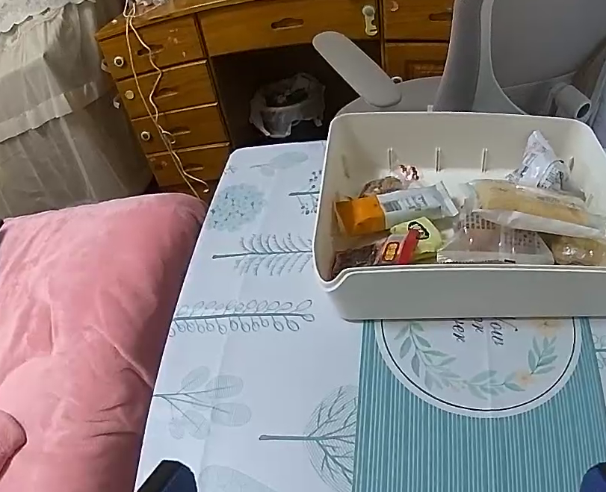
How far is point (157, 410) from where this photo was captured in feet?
1.384

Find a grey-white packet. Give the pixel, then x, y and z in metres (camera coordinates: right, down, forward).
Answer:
[543, 163], at (0.263, -0.103, 0.464)

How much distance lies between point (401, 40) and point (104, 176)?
103.9 cm

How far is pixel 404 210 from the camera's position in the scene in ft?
1.578

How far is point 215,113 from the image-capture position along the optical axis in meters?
1.409

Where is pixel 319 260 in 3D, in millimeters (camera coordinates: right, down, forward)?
(15, 13, 416)

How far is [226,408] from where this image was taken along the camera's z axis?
40.9 centimetres

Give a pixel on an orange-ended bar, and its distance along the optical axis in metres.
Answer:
(378, 212), 0.481 metres

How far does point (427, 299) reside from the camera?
399 mm

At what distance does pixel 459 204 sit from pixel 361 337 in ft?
0.707

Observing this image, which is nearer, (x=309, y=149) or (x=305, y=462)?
(x=305, y=462)

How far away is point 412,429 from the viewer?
1.189 ft

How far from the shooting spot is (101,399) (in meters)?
0.614

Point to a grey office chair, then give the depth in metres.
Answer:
(536, 24), 0.565 metres

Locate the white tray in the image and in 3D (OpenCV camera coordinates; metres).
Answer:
(484,289), at (0.157, 0.035, 0.378)

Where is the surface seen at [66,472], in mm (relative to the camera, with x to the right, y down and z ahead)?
(-346, 289, 528)

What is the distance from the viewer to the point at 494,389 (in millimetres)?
371

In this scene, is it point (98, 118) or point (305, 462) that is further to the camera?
point (98, 118)

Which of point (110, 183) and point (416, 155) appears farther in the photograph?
point (110, 183)

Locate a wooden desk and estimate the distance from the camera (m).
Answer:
[252, 31], 1.196 m

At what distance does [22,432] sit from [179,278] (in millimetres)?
377

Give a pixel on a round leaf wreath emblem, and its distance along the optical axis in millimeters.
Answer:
[476, 366], 390 millimeters

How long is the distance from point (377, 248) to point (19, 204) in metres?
1.634
